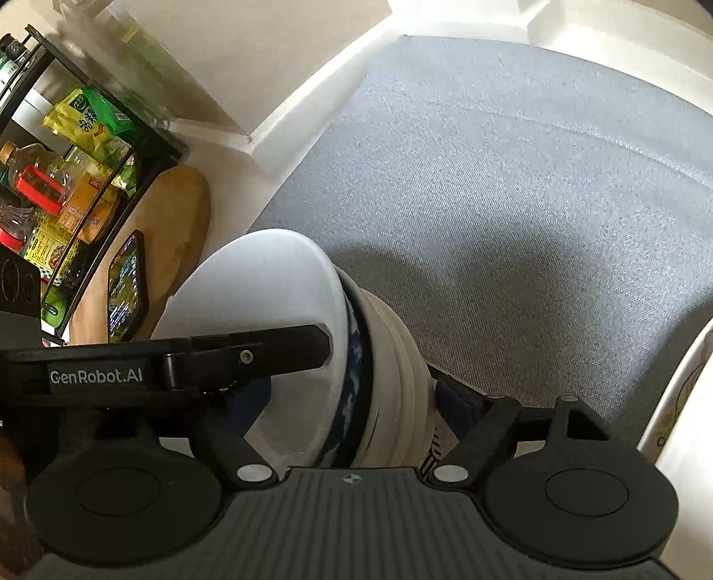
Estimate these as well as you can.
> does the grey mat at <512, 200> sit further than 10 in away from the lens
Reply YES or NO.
NO
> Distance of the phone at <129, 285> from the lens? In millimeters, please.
285 mm or so.
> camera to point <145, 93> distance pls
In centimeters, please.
I'd estimate 34 cm.
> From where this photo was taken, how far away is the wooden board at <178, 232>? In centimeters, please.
About 30 cm.
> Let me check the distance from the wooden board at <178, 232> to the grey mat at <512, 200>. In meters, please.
Close to 0.29 m.
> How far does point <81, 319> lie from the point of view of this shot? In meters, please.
The camera is 0.37 m from point <81, 319>.
